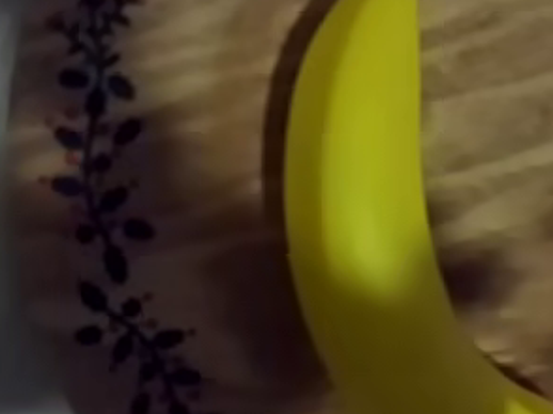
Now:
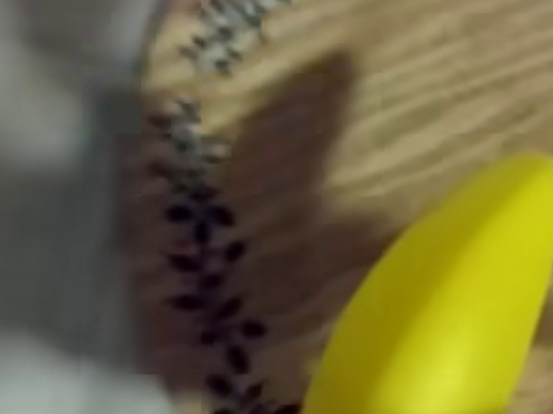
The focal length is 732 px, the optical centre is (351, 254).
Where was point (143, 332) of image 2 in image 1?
[14, 219]
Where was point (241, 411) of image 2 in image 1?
[113, 332]
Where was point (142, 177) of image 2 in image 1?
[37, 33]
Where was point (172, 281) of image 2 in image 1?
[54, 161]
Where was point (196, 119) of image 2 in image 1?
out of view
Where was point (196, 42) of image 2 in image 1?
out of view
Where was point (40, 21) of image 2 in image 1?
out of view
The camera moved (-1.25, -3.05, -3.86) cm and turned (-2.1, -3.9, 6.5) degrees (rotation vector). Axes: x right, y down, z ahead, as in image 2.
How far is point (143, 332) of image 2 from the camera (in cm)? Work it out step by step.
Same point in image 1: (14, 219)
Lens distortion: too large to triangulate
Estimated depth ≈ 22.1 cm
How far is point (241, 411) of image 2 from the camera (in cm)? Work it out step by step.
Same point in image 1: (113, 332)
Lens distortion: too large to triangulate
Estimated depth ≈ 23.2 cm
